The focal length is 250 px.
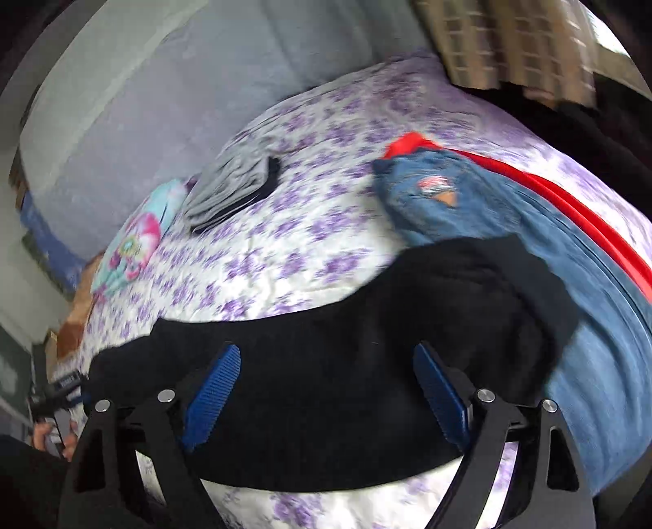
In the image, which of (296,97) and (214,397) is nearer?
(214,397)

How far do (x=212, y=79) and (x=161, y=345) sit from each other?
78.7 centimetres

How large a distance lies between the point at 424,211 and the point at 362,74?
2.123 ft

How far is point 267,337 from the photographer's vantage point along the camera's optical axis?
0.243 metres

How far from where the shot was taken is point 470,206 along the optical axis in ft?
0.759

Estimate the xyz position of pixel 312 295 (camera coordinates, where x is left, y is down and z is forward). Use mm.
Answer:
(17, 21, 278)

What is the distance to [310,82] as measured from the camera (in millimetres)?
604

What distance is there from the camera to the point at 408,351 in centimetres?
16.2

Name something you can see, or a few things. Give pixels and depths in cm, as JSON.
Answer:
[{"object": "pants", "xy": [366, 366], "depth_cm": 17.4}]

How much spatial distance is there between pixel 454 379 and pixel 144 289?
69.5 cm

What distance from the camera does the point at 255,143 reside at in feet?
1.766

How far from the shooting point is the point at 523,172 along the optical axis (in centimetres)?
23.2

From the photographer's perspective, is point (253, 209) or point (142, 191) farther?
point (142, 191)

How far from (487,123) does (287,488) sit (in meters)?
0.641

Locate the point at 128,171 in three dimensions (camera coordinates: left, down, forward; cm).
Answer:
(82.6, -43.8, 72.3)

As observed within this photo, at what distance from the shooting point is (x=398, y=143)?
1.178 ft

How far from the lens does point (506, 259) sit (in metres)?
0.140

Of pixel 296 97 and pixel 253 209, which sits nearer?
pixel 253 209
